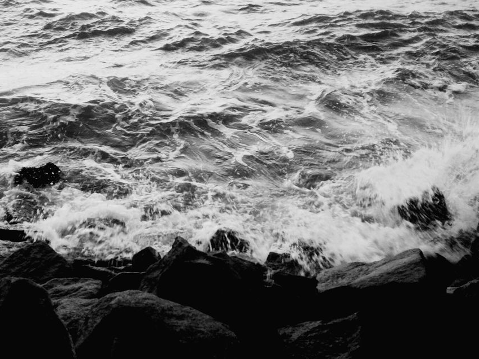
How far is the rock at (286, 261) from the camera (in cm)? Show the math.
Edges: (265, 261), (302, 269)
True span ≈ 41.3 cm
Span in pixels = √((302 - 265)² + (269 - 261)²) = 38 px
Focal length ≈ 470 px
Distance = focal length · true span / span in pixels = 470 · 41.3 / 38 = 510.8 cm
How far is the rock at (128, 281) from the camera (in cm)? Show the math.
Edges: (107, 283), (142, 278)
True span ≈ 28.6 cm
Span in pixels = √((142 - 107)² + (283 - 278)²) = 35 px
Distance = focal length · true span / span in pixels = 470 · 28.6 / 35 = 384.1 cm
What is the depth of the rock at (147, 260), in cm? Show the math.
Edges: (131, 269), (155, 249)
True span ≈ 29.1 cm
Span in pixels = √((155 - 131)² + (269 - 249)²) = 31 px
Distance = focal length · true span / span in pixels = 470 · 29.1 / 31 = 441.2 cm
